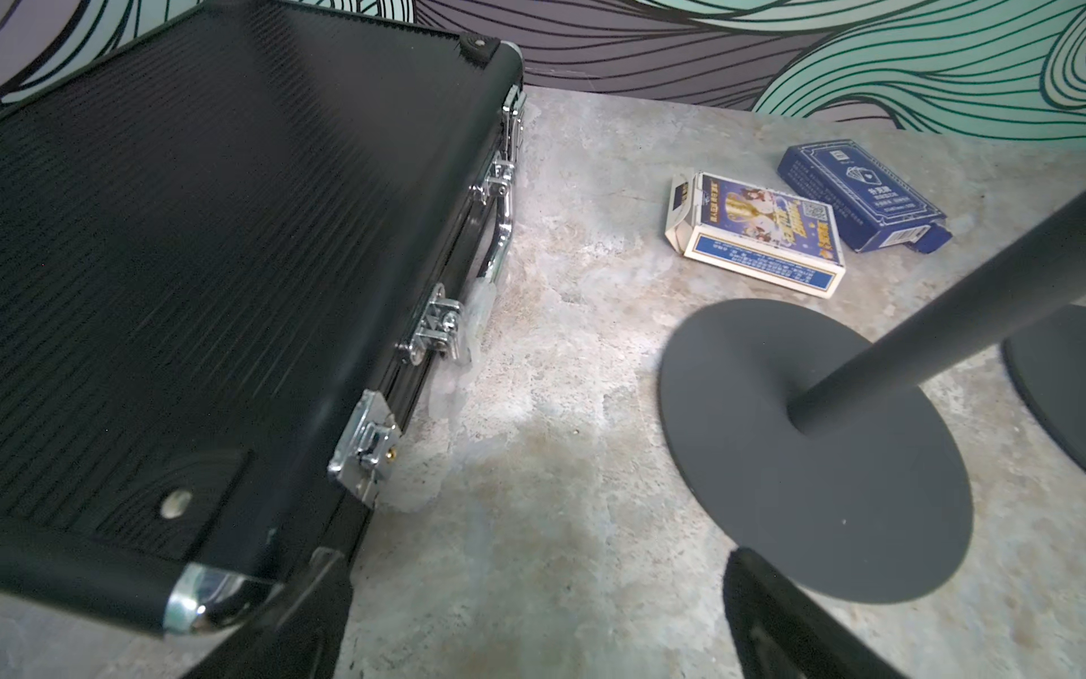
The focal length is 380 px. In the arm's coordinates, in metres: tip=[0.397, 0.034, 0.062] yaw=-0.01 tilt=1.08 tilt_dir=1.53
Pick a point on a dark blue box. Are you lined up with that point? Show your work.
Dark blue box: pixel (863, 194)
Spot straight below the gripper: (527, 585)
Gap right in the image ~ 0.224 m
Gap up in the image ~ 0.212 m
Image right, in the arm's axes = (cos(yaw), sin(yaw)) = (cos(-0.01), sin(-0.01)) = (1.000, -0.010)
Image up, in the arm's axes = (-sin(yaw), cos(yaw)) = (0.010, 1.000)
Move = gap right * image right + gap up * image up = 0.224 * (1.000, -0.010) + 0.212 * (0.010, 1.000) = (0.226, 0.210) m
New position = tip + move = (0.397, 0.034) + (0.226, 0.210) = (0.623, 0.244) m
Distance to move = sqrt(0.226**2 + 0.210**2) = 0.309 m
Lined up (within 0.02 m)? 0.309 >= 0.02, so no
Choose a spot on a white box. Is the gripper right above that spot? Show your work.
White box: pixel (757, 235)
Spot straight below the gripper: (527, 585)
Gap right in the image ~ 0.135 m
Gap up in the image ~ 0.169 m
Image right, in the arm's axes = (cos(yaw), sin(yaw)) = (cos(-0.01), sin(-0.01)) = (1.000, -0.010)
Image up, in the arm's axes = (-sin(yaw), cos(yaw)) = (0.010, 1.000)
Move = gap right * image right + gap up * image up = 0.135 * (1.000, -0.010) + 0.169 * (0.010, 1.000) = (0.137, 0.168) m
New position = tip + move = (0.397, 0.034) + (0.137, 0.168) = (0.534, 0.202) m
Distance to move = sqrt(0.137**2 + 0.168**2) = 0.217 m
Lined up (within 0.02 m)? 0.217 >= 0.02, so no
